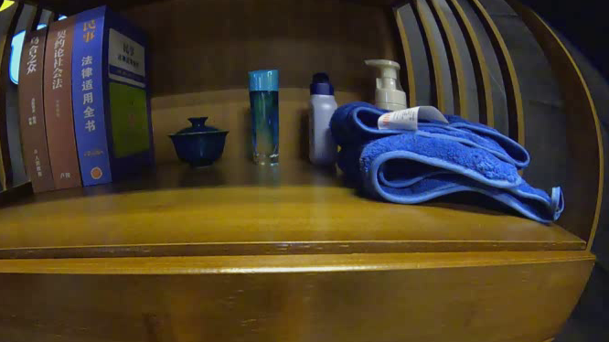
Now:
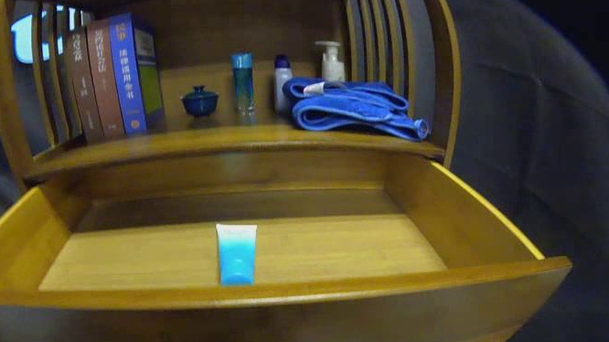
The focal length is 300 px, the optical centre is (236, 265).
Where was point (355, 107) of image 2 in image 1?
[473, 159]
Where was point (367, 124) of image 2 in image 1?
[485, 193]
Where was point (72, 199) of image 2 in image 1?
out of view
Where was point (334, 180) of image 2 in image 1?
hidden
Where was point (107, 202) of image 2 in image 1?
hidden
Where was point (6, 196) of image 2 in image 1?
out of view
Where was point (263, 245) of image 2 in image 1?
out of view
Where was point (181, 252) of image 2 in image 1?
out of view
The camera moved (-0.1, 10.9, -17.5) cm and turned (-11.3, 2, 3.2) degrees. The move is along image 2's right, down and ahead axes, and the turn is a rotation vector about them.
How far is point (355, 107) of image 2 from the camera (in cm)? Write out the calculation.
In image 1: (473, 159)
Lens distortion: too large to triangulate
Estimated depth ~ 29.6 cm
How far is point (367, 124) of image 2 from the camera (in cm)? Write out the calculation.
In image 1: (485, 193)
Lens distortion: too large to triangulate
Estimated depth ~ 31.7 cm
